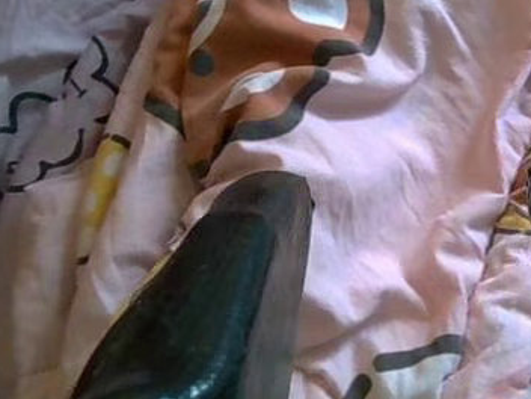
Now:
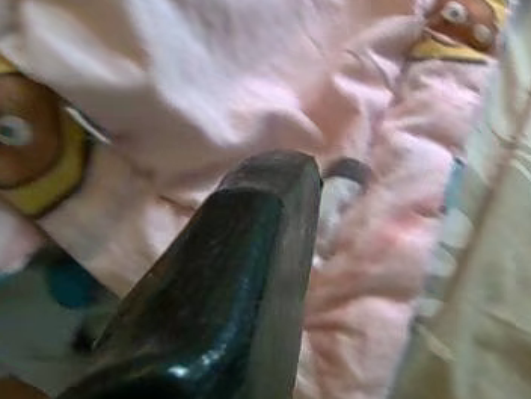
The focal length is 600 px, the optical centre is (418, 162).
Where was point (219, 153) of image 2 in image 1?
[344, 330]
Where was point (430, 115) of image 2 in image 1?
[519, 290]
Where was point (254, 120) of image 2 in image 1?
[370, 297]
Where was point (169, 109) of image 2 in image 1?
[309, 299]
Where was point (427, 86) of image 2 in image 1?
[515, 261]
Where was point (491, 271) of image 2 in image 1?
out of view
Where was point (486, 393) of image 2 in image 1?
out of view
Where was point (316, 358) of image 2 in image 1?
out of view
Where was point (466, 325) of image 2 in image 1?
out of view
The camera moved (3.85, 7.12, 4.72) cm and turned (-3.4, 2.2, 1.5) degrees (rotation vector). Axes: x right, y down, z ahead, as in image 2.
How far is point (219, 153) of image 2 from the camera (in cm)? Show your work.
Same point in image 1: (344, 330)
Lens distortion: small
Corrected for the turn = (344, 330) rotated by (3.4, -2.2, -1.5) degrees = (326, 295)
Disparity in y = 295 - 153 = 142 px
Pixels from centre = 295 - 162 = 133 px
Depth = (focal length * move down - pixels from centre * move ahead) / disparity = (600 * 7.12 - 133 * 4.72) / 142 = (4272 - 627.76) / 142 = 3644.24 / 142 = 25.7 cm
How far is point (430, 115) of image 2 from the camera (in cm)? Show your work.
Same point in image 1: (519, 290)
Lens distortion: small
Corrected for the turn = (519, 290) rotated by (3.4, -2.2, -1.5) degrees = (497, 250)
Disparity in y = 250 - 115 = 135 px
Pixels from centre = 250 - 162 = 88 px
Depth = (focal length * move down - pixels from centre * move ahead) / disparity = (600 * 7.12 - 88 * 4.72) / 135 = (4272 - 415.36) / 135 = 3856.64 / 135 = 28.6 cm
